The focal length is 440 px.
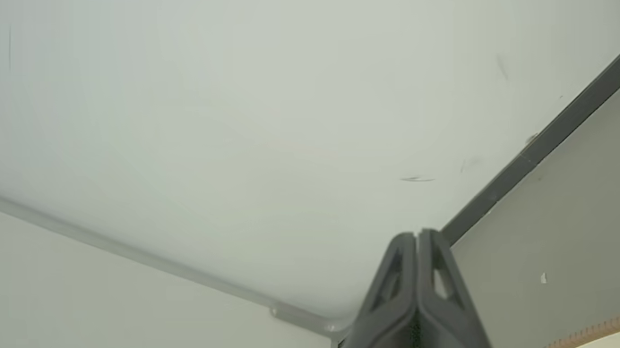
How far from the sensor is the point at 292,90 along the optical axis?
0.75m

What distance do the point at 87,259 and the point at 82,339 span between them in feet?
0.56

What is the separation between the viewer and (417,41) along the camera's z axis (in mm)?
671

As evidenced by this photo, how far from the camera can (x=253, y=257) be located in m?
1.00

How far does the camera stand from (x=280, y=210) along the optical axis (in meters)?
0.91

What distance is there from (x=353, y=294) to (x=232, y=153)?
0.44 m

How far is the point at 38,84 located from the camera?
2.641 feet

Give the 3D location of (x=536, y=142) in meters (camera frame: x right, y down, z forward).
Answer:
(0.397, -0.059, 0.734)

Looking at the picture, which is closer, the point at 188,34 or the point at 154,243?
the point at 188,34

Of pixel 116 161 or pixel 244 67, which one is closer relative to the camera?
pixel 244 67

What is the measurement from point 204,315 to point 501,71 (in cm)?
76.2

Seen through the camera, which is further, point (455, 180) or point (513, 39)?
point (455, 180)

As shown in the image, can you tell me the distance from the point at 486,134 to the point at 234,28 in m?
0.43

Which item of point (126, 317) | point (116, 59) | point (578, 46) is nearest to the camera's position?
point (578, 46)

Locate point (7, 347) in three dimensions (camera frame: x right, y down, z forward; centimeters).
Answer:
(-49.4, 28.8, 78.6)

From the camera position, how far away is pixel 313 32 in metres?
0.69

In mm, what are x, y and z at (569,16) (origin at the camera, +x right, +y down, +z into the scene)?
(373, -232, 611)

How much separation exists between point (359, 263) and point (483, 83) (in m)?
0.47

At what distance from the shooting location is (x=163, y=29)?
0.72 meters

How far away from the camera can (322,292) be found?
1.04 m

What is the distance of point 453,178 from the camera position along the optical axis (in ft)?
2.64

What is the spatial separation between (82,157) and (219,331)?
427 millimetres

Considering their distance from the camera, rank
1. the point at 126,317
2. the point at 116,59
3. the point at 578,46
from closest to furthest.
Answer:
the point at 578,46 < the point at 116,59 < the point at 126,317
